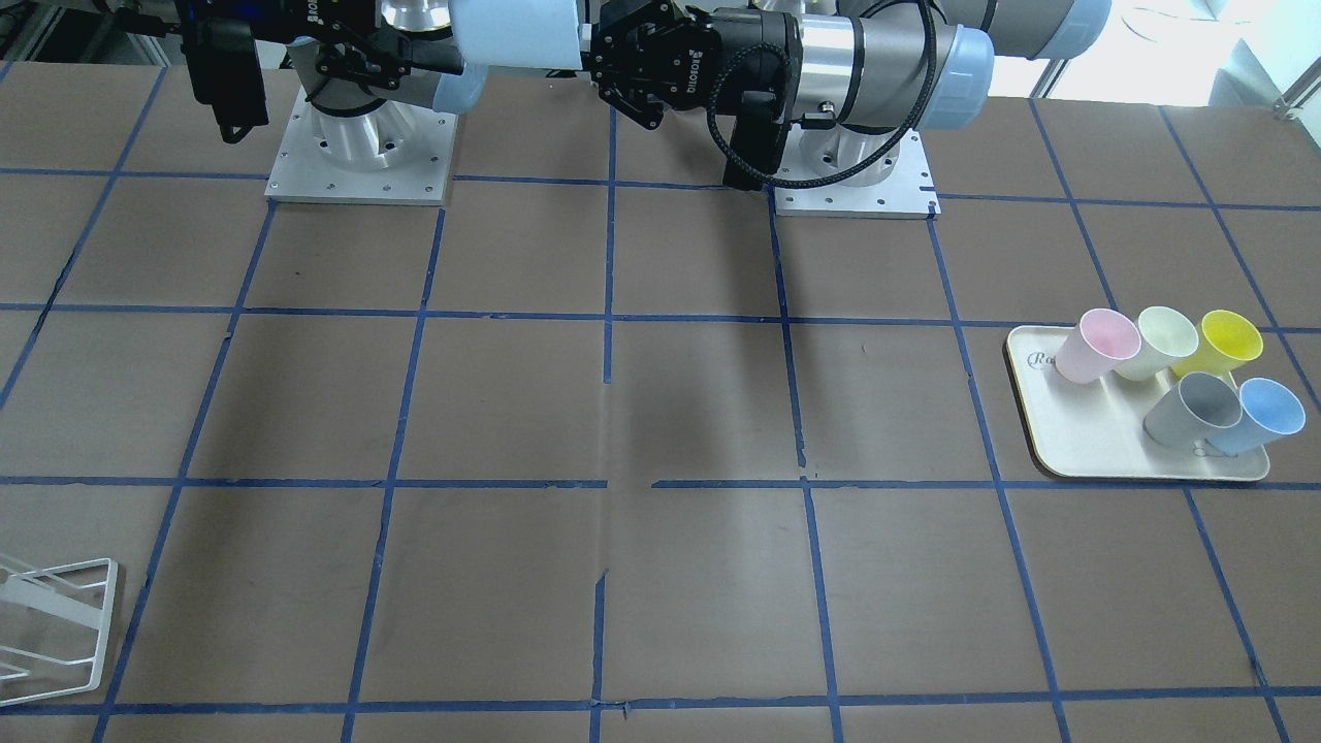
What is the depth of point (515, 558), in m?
0.802
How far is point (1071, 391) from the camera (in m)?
0.944
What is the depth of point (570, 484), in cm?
85.2
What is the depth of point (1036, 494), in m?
0.866
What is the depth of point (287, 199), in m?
1.039
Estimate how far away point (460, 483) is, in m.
0.843
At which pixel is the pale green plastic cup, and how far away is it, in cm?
(1166, 333), 93.2 cm
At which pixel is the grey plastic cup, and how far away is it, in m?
(1200, 407), 0.888 m
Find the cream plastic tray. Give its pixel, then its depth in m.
(1098, 428), 0.914 m
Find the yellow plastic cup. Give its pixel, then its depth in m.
(1224, 341), 0.931 m
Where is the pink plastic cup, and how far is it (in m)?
(1101, 337), 0.936 m
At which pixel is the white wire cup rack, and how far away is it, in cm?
(53, 623), 73.3 cm
